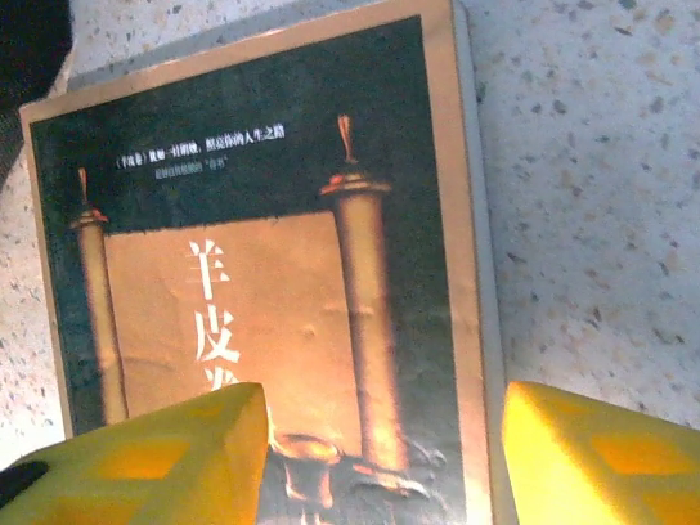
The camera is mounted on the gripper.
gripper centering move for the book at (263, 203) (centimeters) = left: 3.0 and up: 2.1
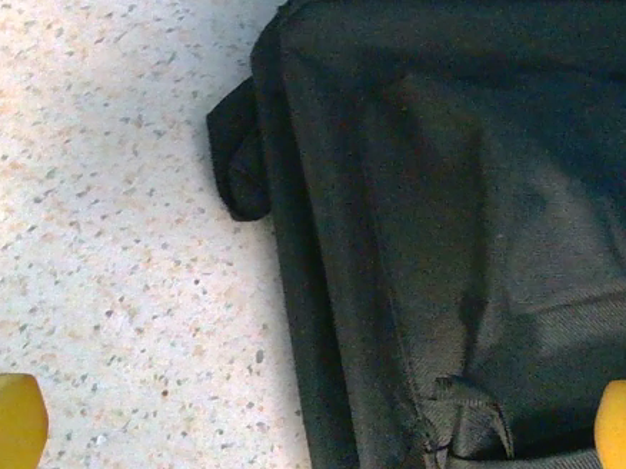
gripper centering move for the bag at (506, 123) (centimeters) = right: 6.8 and up: 0.7
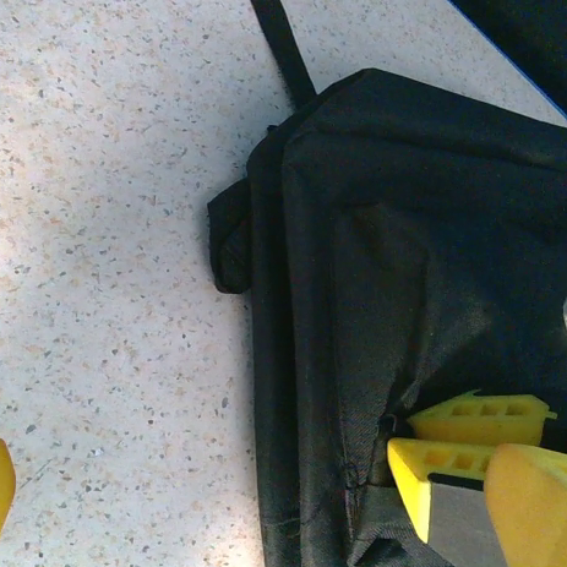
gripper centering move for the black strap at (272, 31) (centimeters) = right: 1.4 and up: 8.5
